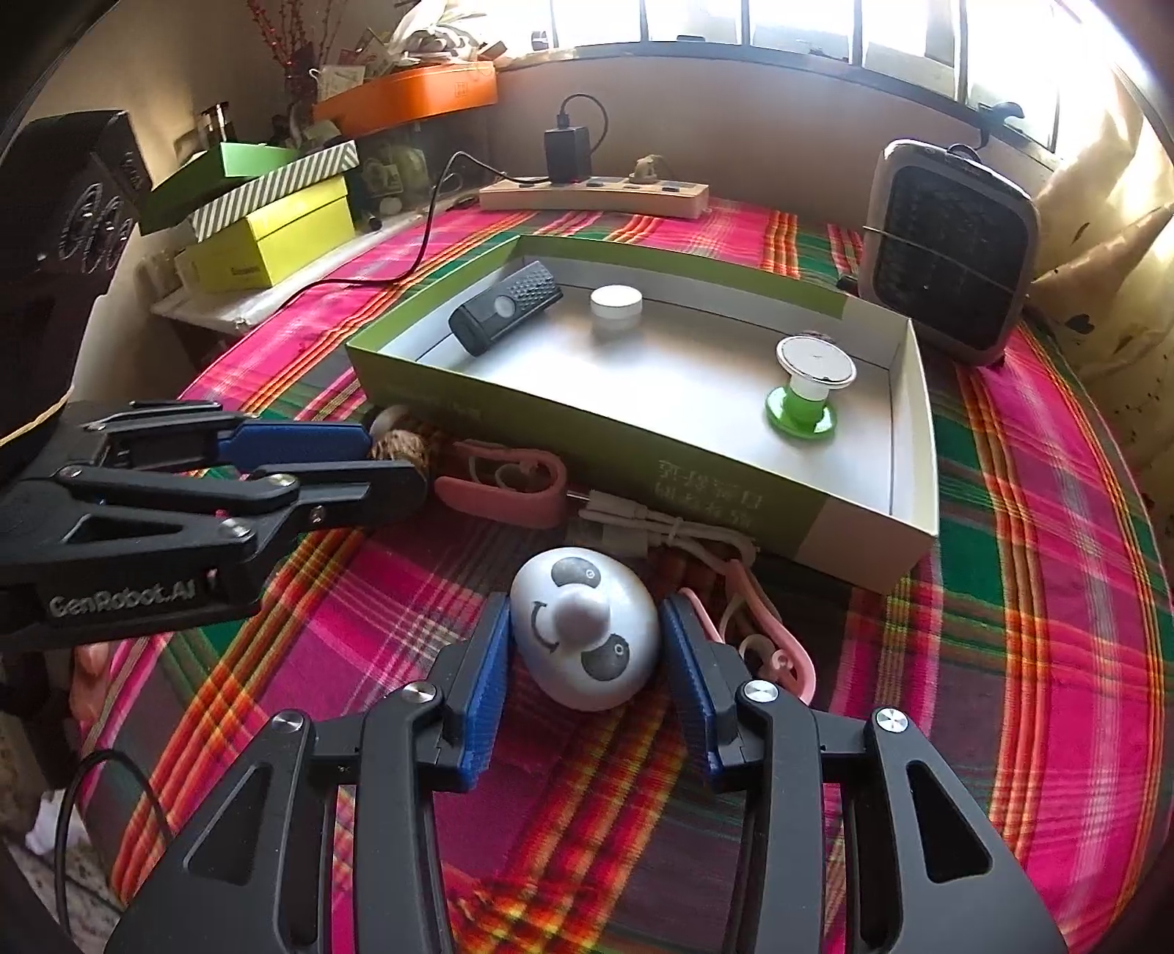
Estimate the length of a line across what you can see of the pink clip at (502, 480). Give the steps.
True size ≈ 2.5 cm
Edges: (496, 520), (507, 448)
Size in pixels = √((507 - 496)² + (520 - 448)²) = 73 px
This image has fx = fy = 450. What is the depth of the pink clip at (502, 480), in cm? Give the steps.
Depth = focal length · true size / size in pixels = 450 · 2.5 / 73 = 15.4 cm
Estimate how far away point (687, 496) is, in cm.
13.7
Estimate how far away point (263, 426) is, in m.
0.124
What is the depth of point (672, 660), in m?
0.102
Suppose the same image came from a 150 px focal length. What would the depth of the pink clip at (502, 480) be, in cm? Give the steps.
Depth = focal length · true size / size in pixels = 150 · 2.5 / 73 = 5.1 cm
